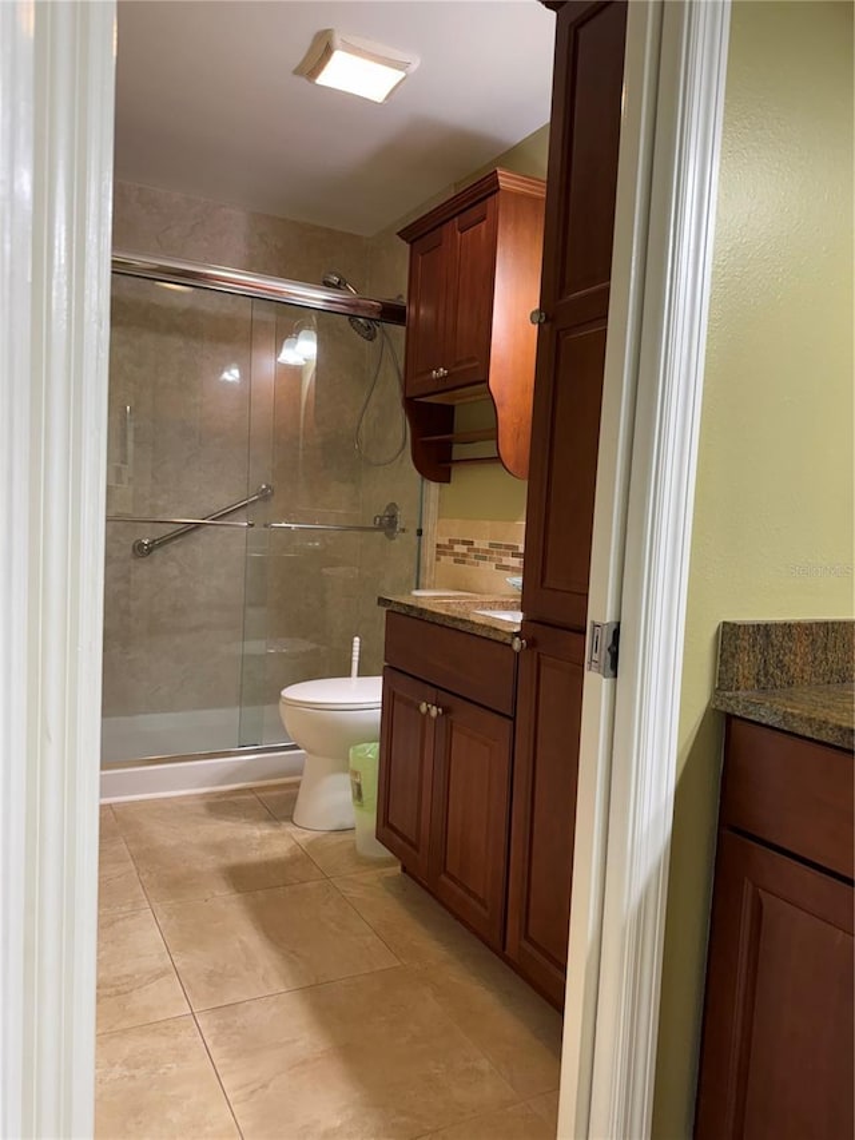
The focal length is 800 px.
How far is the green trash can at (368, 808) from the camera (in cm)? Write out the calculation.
Endpoints: (362, 743), (373, 859)
Actual span: about 37.1 cm
Span in pixels = sqrt((373 - 362)^2 + (859 - 743)^2) = 117 px
Depth = focal length * actual span / span in pixels = 800 * 37.1 / 117 = 253.7 cm
